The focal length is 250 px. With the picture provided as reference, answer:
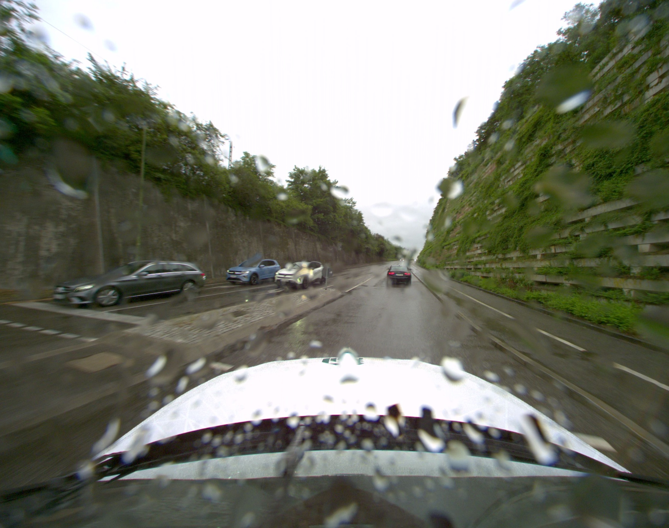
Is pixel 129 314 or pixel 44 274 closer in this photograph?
pixel 129 314

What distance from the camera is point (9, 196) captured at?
383 inches

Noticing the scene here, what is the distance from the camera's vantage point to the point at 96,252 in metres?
11.0

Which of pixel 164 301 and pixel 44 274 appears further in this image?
pixel 44 274

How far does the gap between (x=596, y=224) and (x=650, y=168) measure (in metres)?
1.84

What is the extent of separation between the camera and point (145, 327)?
5050 mm

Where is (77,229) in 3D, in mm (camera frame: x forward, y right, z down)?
(10764, -11263, -1416)

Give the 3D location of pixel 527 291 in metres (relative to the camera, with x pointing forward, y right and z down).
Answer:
(9.69, 7.30, 1.12)

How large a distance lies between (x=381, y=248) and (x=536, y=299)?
69955mm

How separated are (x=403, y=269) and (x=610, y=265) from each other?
10.6 metres

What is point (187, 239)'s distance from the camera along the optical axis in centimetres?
1536

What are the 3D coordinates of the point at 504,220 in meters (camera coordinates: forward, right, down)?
(16.29, 10.75, -2.68)

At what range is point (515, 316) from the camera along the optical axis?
279 inches

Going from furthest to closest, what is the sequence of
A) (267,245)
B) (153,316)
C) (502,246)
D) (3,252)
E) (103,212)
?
(267,245) > (502,246) > (103,212) > (3,252) > (153,316)

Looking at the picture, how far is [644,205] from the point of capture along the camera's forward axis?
6.53 m

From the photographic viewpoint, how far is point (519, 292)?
1018 centimetres

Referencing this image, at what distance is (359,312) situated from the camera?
783 centimetres

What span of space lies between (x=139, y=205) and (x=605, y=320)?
61.1ft

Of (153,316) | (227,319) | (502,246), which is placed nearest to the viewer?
(227,319)

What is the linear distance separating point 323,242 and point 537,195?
86.0ft

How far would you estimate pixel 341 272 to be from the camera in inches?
1091

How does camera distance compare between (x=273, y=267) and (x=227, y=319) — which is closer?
(x=227, y=319)

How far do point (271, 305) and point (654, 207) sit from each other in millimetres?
10412
